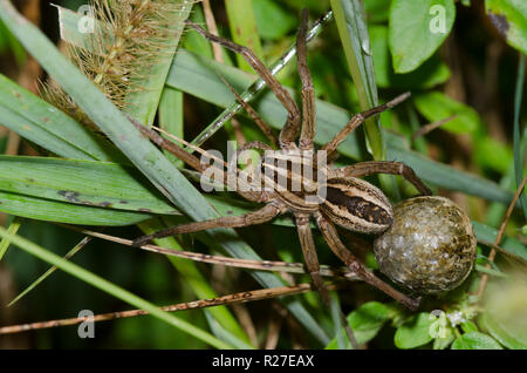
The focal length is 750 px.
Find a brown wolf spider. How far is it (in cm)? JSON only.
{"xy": [340, 183], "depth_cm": 8.6}
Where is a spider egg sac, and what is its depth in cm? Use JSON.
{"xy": [426, 245], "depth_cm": 7.7}
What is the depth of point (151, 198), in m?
0.08
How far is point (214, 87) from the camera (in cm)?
8.3
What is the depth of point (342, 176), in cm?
8.8
